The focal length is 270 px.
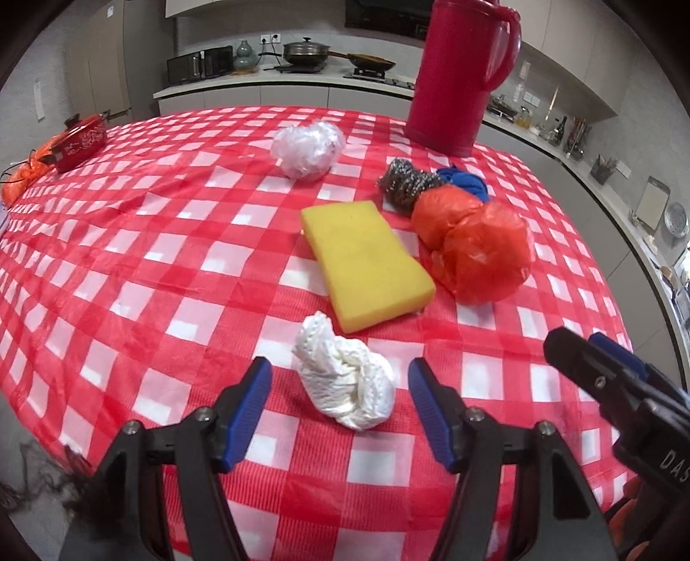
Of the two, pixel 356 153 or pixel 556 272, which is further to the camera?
pixel 356 153

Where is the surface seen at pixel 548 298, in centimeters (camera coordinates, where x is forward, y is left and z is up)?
(19.7, -20.8, -0.5)

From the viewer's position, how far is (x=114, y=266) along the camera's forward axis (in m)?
0.17

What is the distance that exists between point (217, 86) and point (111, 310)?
6.209ft

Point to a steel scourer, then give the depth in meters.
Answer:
(402, 185), 0.222 meters

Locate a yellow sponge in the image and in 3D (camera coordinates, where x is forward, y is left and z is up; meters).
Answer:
[365, 266], at (0.163, -0.018, 0.017)

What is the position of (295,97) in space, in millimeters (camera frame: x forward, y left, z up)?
(1285, 254, 1211)

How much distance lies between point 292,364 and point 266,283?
61mm

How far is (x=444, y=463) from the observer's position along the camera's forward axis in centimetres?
6.5

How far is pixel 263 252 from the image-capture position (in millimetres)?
193

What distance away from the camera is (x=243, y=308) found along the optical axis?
16.2cm

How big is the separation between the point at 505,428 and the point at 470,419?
0.66 inches

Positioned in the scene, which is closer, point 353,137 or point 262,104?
point 353,137

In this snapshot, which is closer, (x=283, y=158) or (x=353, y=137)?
(x=283, y=158)

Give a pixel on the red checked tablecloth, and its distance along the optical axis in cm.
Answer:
[171, 241], 19.3 cm

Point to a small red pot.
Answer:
(81,141)

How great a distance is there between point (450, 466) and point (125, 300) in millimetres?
221

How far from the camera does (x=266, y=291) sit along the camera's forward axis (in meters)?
0.17

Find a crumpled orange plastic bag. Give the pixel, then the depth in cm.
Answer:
(472, 252), 15.9 cm

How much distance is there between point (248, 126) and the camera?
0.37 meters

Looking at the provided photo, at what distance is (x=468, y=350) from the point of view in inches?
6.25

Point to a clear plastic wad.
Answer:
[308, 148]

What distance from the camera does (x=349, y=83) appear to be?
119.7 centimetres
